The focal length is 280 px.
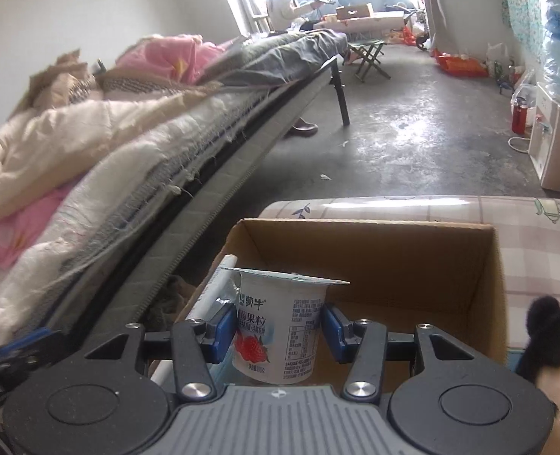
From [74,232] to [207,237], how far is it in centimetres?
72.5

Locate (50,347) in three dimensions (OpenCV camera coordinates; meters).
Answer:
(-0.154, 0.077, 0.128)

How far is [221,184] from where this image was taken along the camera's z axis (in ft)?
2.404

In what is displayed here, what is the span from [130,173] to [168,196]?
0.287 ft

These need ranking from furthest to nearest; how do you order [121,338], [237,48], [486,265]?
[237,48] → [486,265] → [121,338]

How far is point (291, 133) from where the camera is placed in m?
1.491

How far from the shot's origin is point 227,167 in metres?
0.741

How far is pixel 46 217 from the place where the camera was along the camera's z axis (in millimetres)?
409

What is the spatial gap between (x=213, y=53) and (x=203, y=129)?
25.76 inches

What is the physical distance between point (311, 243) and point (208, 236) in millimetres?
912

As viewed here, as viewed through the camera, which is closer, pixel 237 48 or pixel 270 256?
pixel 270 256

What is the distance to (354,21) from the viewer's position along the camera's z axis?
1.804 m

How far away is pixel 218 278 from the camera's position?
21.2cm

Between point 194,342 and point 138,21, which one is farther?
point 138,21

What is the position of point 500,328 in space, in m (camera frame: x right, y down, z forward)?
(0.123, 0.054, 0.114)

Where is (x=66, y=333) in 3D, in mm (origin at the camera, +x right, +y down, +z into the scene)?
(-410, 195, 398)

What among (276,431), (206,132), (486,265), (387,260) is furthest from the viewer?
(206,132)

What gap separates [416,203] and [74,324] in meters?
0.620

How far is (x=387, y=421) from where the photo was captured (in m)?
0.046

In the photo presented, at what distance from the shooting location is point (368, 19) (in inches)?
69.28

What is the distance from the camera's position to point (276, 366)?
0.379 ft

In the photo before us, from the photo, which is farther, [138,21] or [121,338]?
[138,21]

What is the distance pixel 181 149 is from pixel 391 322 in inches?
18.24
